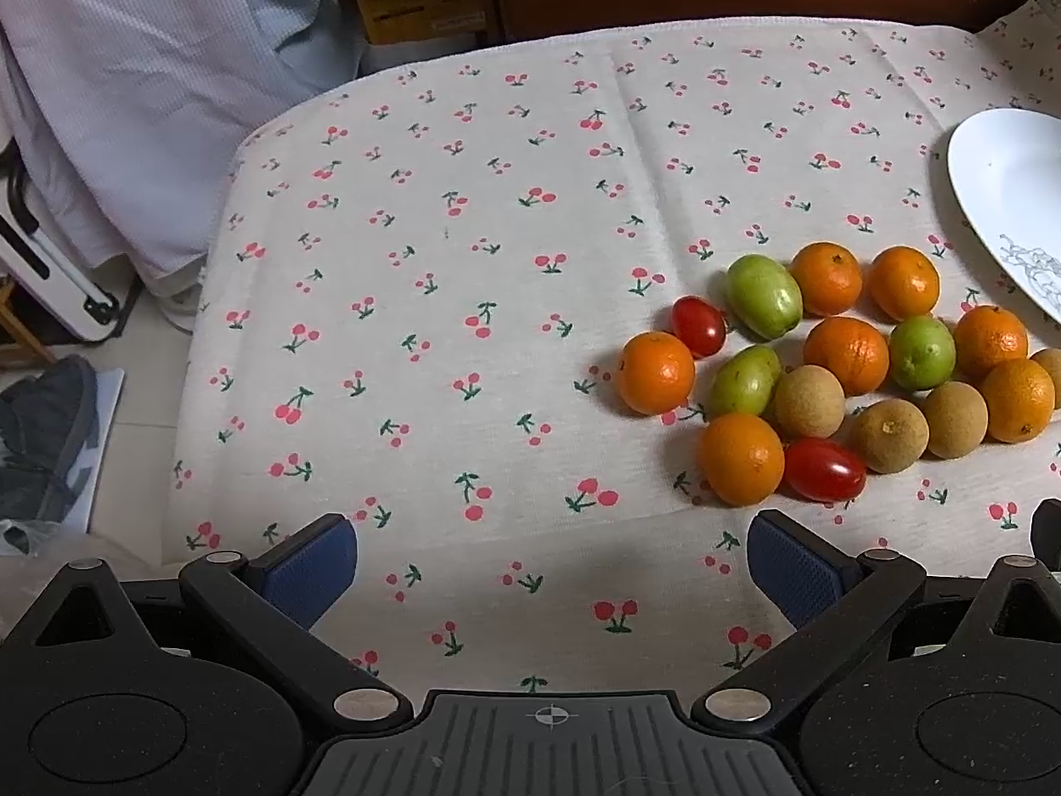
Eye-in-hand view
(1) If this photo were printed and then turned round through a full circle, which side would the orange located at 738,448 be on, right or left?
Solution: right
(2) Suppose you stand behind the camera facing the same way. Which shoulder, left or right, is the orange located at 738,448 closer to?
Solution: right
